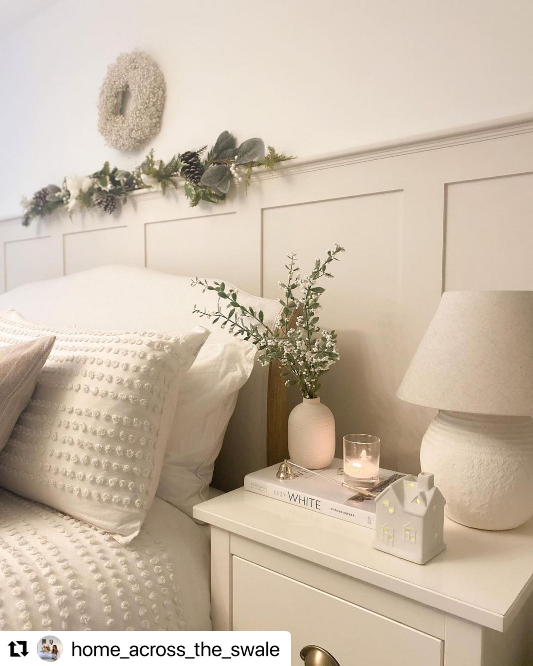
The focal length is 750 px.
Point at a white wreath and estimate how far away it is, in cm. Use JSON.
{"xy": [139, 105], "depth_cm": 193.9}
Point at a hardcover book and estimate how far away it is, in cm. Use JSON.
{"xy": [320, 491], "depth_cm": 125.3}
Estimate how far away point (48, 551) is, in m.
1.142
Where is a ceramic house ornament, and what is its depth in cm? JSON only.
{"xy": [410, 518], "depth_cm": 106.6}
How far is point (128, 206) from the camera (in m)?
2.015
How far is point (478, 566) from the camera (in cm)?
106.0
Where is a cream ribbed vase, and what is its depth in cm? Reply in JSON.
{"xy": [311, 434], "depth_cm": 136.2}
